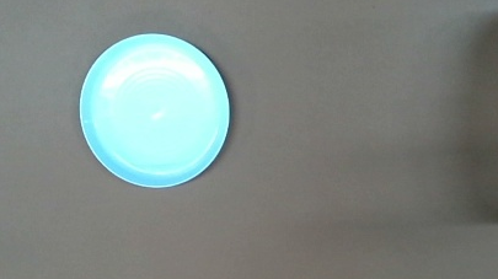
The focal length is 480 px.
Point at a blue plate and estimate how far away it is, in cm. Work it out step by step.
Position in the image: (154, 105)
Endpoints: (154, 35), (154, 187)
Size in pixels = 187 - 35 = 152 px
Physical size ~ 18.3 cm
Depth = focal length * physical size / size in pixels = 480 * 18.3 / 152 = 57.8 cm
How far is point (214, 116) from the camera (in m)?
0.585
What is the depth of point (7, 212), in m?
0.633
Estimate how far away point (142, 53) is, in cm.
57.2
